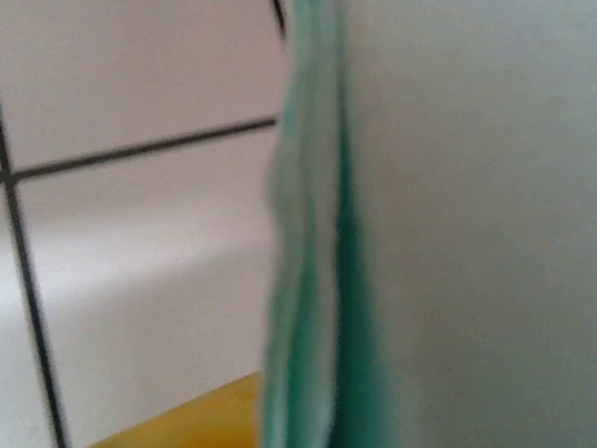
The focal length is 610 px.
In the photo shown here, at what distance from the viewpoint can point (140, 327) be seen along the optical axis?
19.2 centimetres

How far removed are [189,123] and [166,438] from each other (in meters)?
0.147

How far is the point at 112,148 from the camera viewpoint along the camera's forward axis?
0.198m

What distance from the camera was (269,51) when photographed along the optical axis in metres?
0.212

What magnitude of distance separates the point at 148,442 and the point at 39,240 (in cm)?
13.6

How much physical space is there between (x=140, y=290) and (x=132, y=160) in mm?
42

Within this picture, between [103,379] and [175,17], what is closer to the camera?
[103,379]

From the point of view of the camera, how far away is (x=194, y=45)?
20.8 cm

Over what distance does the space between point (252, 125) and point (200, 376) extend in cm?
8.4

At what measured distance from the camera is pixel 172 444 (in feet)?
0.228

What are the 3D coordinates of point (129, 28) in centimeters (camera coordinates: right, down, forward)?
(-5.8, -6.7, 20.4)

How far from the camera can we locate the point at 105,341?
18.9cm

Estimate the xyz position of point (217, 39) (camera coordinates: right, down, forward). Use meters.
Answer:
(-0.029, -0.065, 0.210)

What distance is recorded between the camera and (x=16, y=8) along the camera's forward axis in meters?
0.197

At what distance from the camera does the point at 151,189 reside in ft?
0.650

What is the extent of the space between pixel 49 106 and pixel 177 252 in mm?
63

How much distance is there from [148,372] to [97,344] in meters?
0.017

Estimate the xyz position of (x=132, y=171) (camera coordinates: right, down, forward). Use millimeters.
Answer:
(-54, -17, 198)

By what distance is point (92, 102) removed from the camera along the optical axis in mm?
198
